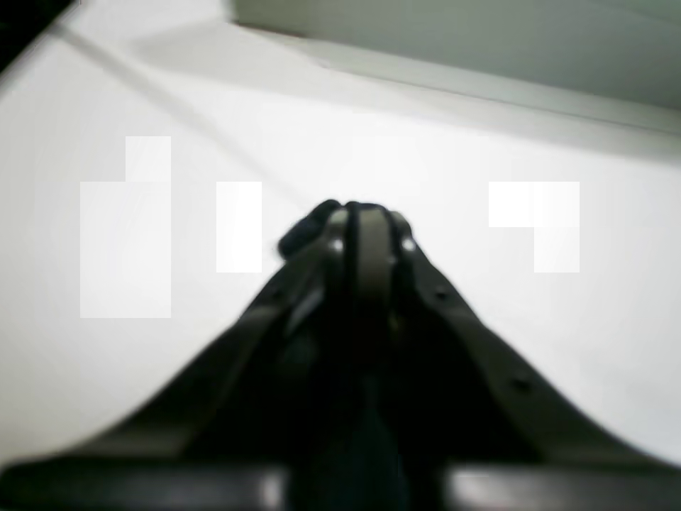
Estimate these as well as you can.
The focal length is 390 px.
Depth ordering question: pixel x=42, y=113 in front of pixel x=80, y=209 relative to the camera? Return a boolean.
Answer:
False
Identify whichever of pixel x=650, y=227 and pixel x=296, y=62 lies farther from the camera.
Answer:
Pixel x=296, y=62
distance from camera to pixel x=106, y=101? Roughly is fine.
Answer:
0.40 m
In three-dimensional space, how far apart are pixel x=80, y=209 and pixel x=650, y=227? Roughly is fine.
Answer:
0.51 m
